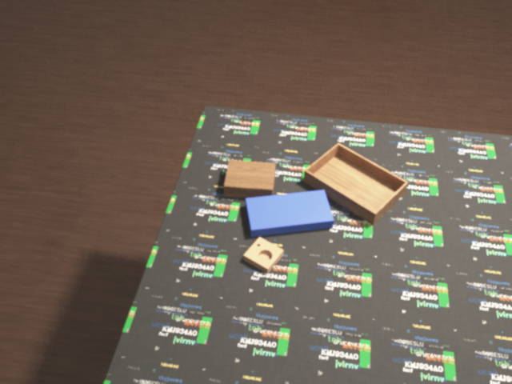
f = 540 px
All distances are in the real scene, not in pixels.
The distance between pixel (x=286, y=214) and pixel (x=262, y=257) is 11.6 cm.
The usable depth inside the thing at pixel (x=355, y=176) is 3.3 cm.
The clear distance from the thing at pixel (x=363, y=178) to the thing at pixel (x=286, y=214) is 0.8 cm.
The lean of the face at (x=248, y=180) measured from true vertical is 90 deg.
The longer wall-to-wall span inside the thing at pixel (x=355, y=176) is 19.2 cm.
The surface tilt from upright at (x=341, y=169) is 90 deg.
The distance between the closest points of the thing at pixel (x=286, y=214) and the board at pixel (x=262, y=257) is 1.4 cm.
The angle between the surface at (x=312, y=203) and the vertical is 90 deg.
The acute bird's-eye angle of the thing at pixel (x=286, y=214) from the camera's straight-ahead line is 82 deg.
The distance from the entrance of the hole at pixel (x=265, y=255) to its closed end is 1.1 cm.
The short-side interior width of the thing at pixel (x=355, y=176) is 12.3 cm.
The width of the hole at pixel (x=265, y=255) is 3.0 cm.
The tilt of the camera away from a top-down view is 43 deg.
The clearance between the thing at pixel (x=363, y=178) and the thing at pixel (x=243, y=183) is 6.9 cm.
